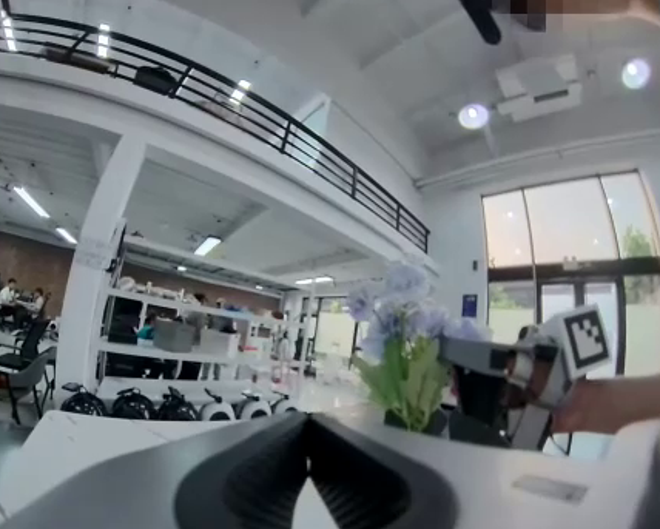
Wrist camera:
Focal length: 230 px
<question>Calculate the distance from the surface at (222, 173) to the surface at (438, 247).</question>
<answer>Straight line: 446 centimetres.</answer>
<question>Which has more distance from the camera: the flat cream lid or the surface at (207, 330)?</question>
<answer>No flat cream lid in view, so I can't say.</answer>
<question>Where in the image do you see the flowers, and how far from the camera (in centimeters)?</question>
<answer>(403, 332), 22 centimetres</answer>
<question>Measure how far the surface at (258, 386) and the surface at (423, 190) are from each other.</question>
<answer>I get 534 centimetres.</answer>
